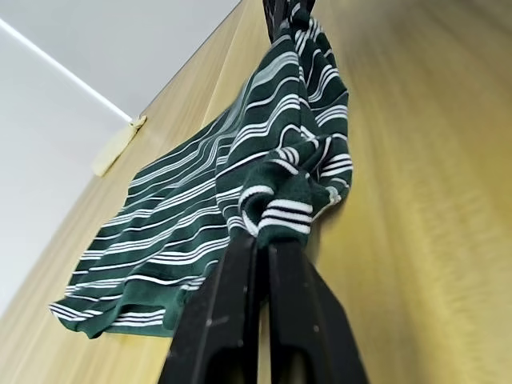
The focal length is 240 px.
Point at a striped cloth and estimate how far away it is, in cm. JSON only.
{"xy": [267, 166], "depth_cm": 9.9}
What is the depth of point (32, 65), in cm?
75.1
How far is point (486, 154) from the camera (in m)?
0.102
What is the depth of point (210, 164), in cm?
23.0
